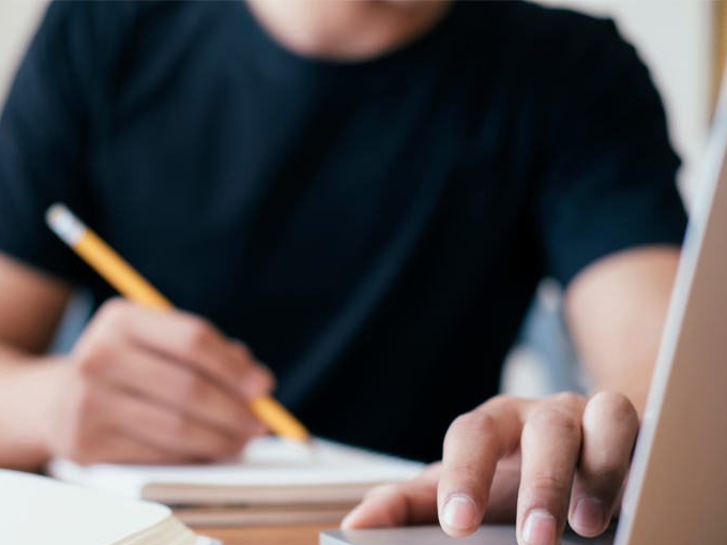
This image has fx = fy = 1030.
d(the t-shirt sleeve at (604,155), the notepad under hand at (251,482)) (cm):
40
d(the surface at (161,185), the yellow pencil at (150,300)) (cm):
16
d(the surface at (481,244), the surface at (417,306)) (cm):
7
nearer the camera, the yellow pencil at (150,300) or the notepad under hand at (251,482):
notepad under hand
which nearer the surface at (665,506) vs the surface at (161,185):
surface at (665,506)
